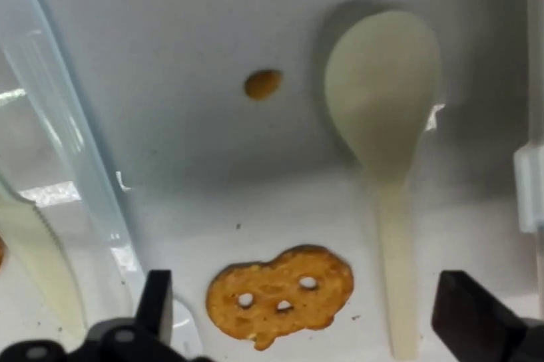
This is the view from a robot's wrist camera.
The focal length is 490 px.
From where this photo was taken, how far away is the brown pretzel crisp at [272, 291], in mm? Looks like 202 mm.
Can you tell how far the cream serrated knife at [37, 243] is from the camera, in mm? The depth is 189 mm.
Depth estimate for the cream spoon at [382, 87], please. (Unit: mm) Roughly 167 mm.
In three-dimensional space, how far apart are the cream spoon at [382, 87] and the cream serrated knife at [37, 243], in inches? My estimate is 5 in.
